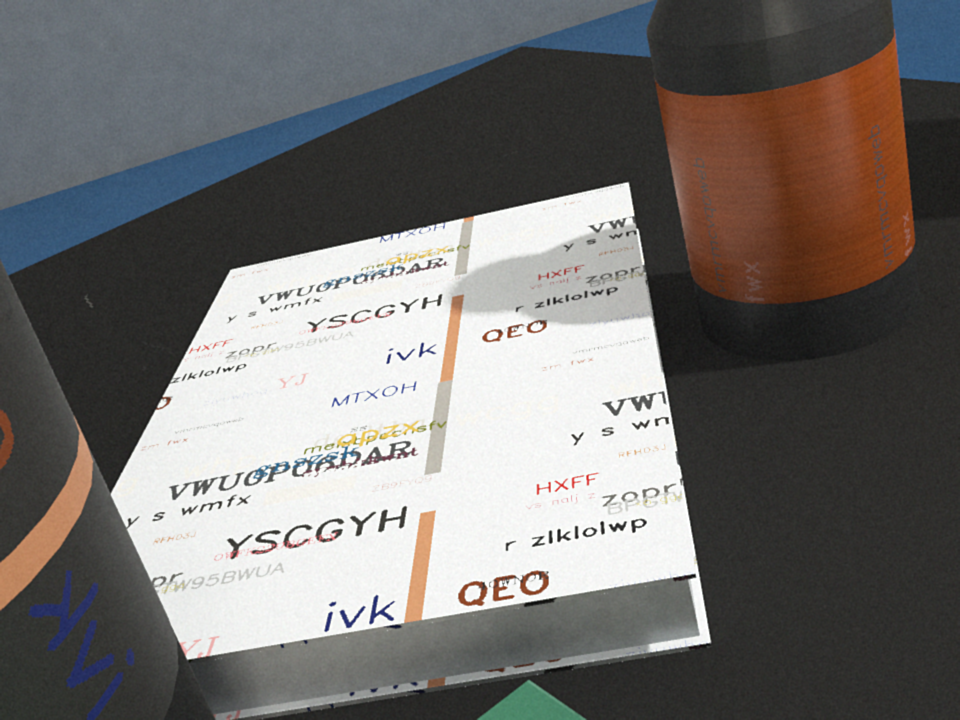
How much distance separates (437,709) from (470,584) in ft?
0.07

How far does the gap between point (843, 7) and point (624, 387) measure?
8.8 centimetres

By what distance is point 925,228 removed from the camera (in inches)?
12.80

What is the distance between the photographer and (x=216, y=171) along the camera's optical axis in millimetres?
3232

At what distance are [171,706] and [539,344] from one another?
5.51 inches

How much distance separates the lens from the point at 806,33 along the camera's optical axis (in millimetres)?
248

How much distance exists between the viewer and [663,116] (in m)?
0.28

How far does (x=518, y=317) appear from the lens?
30.2 centimetres

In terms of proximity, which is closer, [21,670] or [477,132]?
[21,670]

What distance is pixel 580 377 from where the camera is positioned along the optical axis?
0.27m

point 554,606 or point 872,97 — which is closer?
point 554,606

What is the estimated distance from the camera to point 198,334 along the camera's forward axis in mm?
343

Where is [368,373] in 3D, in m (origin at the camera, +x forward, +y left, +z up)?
(0.296, 0.027, -0.003)

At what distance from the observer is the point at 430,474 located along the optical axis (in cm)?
24.9

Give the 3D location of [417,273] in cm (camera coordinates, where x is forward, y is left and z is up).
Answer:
(34.2, 1.7, 2.4)

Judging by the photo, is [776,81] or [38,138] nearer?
[776,81]

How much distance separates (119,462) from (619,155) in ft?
0.67

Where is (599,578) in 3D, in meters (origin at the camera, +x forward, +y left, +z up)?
(0.208, -0.020, -0.036)

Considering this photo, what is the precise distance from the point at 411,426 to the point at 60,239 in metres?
2.98

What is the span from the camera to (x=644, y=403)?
0.25 metres

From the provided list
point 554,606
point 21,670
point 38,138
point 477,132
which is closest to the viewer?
point 21,670

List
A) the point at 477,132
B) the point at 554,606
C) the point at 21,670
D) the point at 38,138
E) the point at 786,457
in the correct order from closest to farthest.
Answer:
the point at 21,670 → the point at 554,606 → the point at 786,457 → the point at 477,132 → the point at 38,138

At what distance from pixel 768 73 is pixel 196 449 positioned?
150 mm
